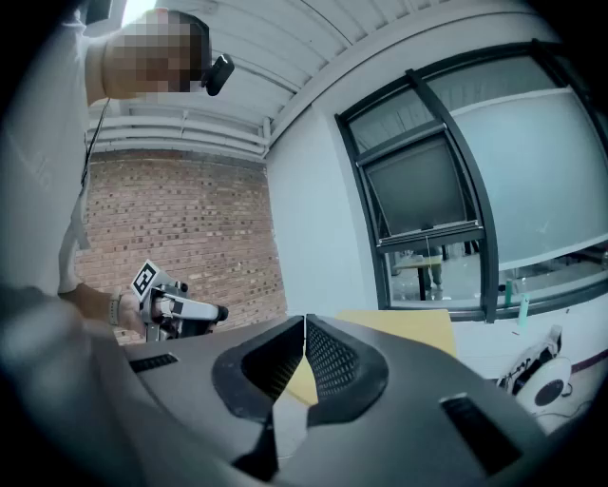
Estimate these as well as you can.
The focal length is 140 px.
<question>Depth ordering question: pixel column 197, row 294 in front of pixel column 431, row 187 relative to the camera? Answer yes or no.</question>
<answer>no</answer>
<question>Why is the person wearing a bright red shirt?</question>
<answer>The shirt is actually white, not red.</answer>
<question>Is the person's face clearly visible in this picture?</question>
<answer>No, the face is hidden by pixelation.</answer>
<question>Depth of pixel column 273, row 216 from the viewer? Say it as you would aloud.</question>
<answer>one hundred eighty-six centimetres</answer>
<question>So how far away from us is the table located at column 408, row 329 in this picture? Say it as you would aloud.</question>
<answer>fifty-one centimetres</answer>
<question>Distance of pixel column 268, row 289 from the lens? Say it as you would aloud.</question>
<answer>one hundred sixty-nine centimetres</answer>
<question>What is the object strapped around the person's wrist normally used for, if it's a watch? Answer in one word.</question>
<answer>Timekeeping</answer>
